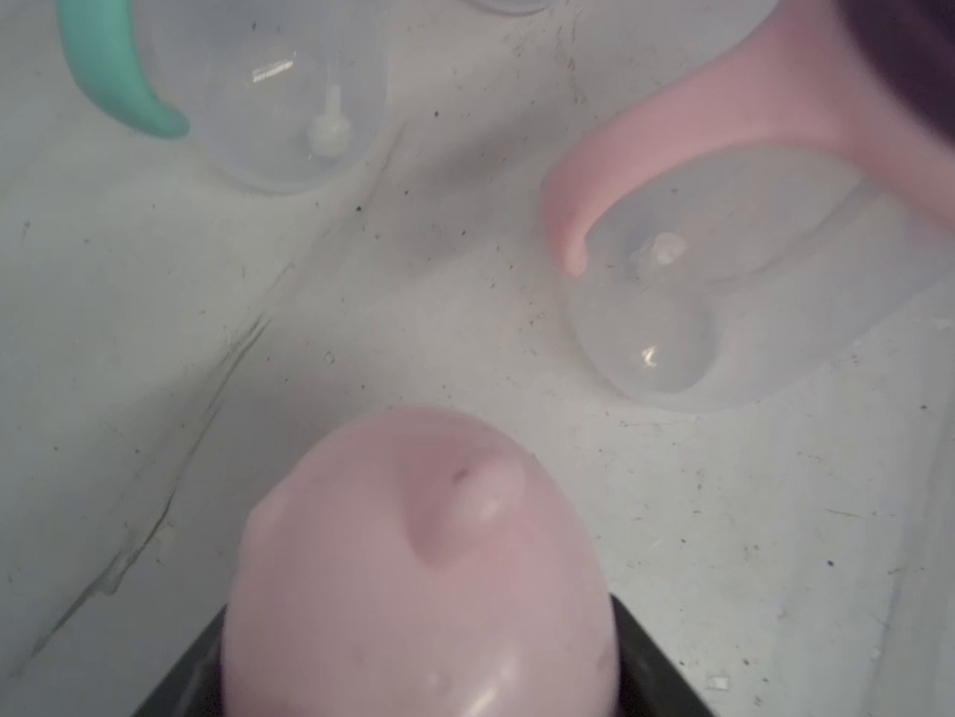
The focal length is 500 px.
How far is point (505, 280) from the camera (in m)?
0.20
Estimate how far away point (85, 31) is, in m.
0.10
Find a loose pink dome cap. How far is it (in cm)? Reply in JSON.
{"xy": [423, 598], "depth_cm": 6.1}
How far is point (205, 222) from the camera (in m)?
0.20
